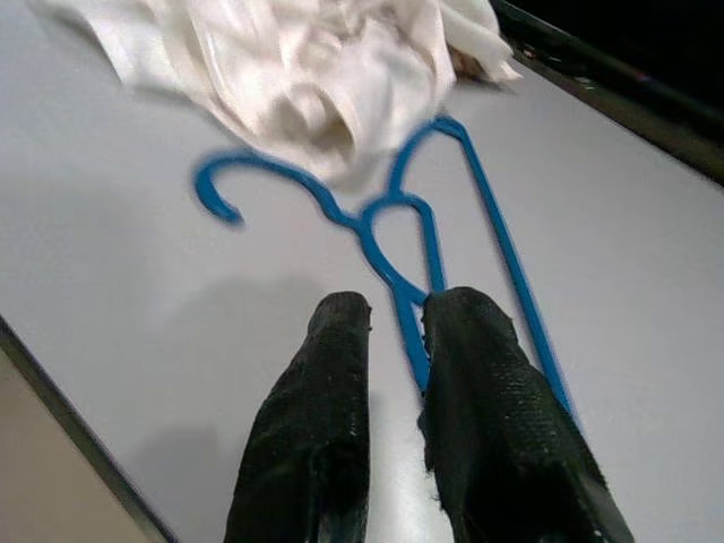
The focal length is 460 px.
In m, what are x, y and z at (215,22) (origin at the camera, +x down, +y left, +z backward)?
(-0.138, 0.082, -0.257)

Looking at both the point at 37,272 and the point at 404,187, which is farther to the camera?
the point at 404,187

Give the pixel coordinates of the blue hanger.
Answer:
(429, 241)

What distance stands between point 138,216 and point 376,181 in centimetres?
13.7

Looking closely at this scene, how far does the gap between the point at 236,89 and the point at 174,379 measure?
0.164 meters

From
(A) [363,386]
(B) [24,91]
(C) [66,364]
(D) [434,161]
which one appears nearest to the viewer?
(A) [363,386]

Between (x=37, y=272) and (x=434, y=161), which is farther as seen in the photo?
(x=434, y=161)

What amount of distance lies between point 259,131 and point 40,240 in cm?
11.9

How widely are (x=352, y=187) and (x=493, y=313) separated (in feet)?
0.622

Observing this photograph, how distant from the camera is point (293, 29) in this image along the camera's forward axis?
0.282 meters

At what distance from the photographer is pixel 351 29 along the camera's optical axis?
31.1 centimetres

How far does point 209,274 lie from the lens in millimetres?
182

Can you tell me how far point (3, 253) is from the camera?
0.507 feet

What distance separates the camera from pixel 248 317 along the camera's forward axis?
0.176 meters

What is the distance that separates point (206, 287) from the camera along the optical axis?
17.7 cm

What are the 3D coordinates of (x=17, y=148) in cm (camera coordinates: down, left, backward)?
(-4.9, 14.2, -18.8)

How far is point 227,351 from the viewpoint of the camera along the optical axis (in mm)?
162

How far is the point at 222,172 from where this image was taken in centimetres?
22.9
